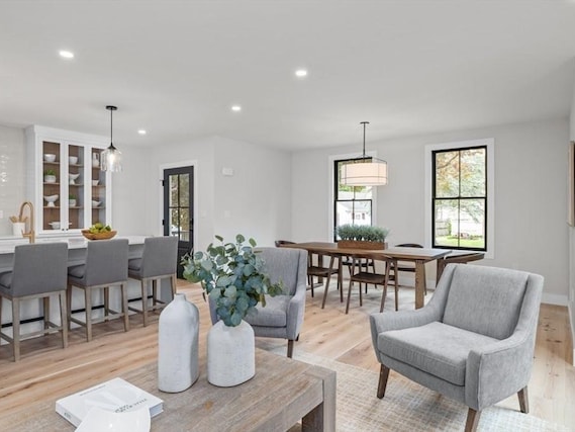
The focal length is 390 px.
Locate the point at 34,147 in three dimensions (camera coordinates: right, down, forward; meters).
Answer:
(-3.63, -0.99, 5.40)

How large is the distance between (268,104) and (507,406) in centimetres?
356

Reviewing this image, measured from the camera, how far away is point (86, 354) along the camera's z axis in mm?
3250

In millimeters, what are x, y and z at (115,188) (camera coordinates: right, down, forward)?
(-3038, -483, 6695)

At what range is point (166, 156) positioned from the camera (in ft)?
22.8

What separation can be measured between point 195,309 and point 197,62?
7.56 ft

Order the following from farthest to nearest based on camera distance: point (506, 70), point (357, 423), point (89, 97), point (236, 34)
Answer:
point (89, 97)
point (506, 70)
point (236, 34)
point (357, 423)

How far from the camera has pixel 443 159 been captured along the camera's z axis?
20.2 feet

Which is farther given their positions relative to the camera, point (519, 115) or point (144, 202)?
point (144, 202)

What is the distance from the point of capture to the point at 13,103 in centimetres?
428

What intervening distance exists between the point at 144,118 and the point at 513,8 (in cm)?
422

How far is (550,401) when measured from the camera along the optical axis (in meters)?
2.55

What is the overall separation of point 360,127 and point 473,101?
1.63 metres

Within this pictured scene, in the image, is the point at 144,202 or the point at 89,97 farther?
the point at 144,202

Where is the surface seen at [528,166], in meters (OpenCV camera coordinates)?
(3.28, -0.68, 5.38)

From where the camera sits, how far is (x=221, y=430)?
132 centimetres

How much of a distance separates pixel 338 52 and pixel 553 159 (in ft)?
12.6

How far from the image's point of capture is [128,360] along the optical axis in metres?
3.14

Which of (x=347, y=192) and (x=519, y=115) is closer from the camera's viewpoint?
(x=519, y=115)

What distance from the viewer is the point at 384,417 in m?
2.32

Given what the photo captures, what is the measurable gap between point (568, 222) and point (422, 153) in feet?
7.50

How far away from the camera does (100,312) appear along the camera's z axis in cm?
417

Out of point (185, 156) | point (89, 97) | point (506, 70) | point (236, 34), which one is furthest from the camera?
point (185, 156)
